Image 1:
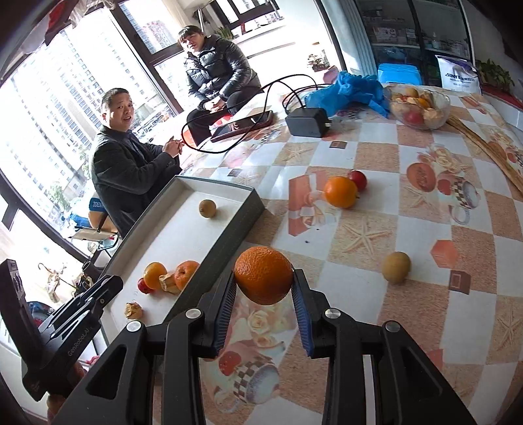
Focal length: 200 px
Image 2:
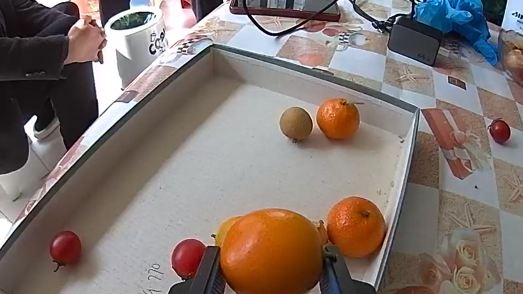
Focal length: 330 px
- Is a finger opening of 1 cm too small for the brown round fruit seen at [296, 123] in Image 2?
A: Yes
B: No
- A
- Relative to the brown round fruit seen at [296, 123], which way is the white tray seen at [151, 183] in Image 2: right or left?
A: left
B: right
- A
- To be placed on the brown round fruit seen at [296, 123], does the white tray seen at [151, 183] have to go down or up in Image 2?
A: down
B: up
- B
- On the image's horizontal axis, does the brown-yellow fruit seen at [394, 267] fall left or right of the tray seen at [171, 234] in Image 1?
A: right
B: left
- A
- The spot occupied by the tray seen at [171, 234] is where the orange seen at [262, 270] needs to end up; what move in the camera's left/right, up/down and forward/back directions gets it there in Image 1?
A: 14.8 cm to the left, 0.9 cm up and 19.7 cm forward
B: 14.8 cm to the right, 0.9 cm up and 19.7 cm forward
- A
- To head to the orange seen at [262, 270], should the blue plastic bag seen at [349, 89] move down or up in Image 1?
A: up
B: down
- B
